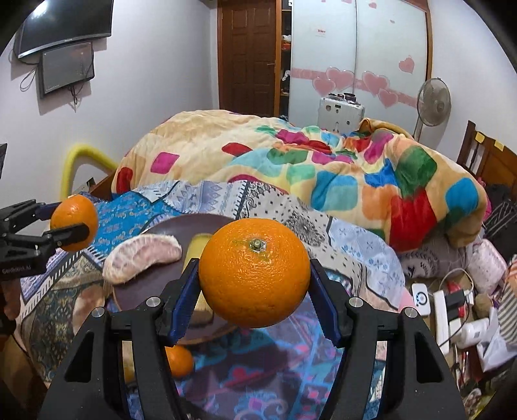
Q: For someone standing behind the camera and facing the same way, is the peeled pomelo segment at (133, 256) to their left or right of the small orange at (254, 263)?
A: left
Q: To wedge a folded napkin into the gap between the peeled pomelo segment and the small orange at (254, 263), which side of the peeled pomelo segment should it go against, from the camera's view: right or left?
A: right
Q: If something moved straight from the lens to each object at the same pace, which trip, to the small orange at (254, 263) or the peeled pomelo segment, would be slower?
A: the peeled pomelo segment
